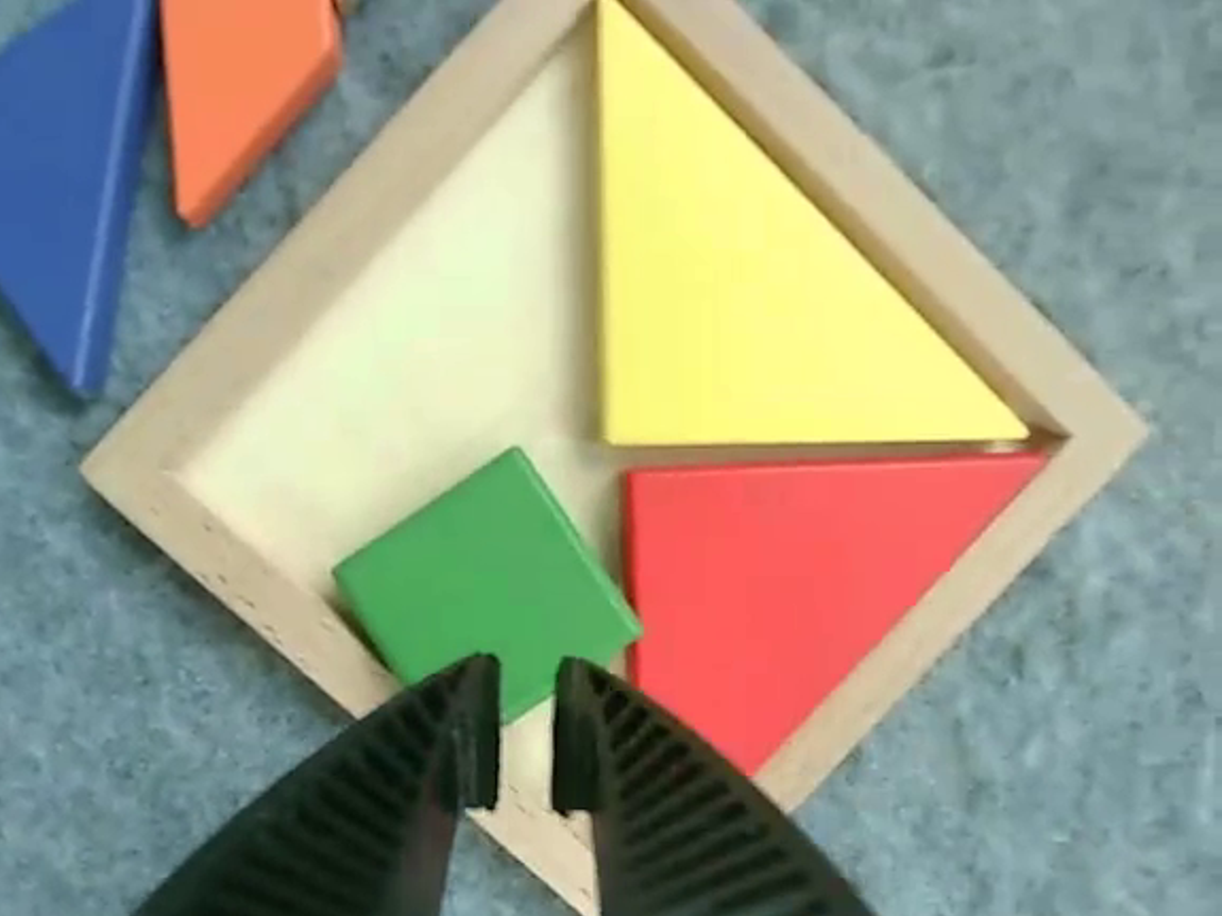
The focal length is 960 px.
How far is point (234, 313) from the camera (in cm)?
14.6
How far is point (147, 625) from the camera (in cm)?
15.7
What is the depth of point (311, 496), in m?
0.15
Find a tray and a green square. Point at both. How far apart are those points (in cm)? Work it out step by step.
Tray: at (904, 236), depth ≈ 15.1 cm
Green square: at (483, 579), depth ≈ 14.9 cm
Gap in the image plane ≈ 8.5 cm
Depth gap = 15.1 − 14.9 = 0.2 cm
Distance = √(gap in the image plane² + depth gap²) = √(8.5² + 0.2²) = 8.5 cm
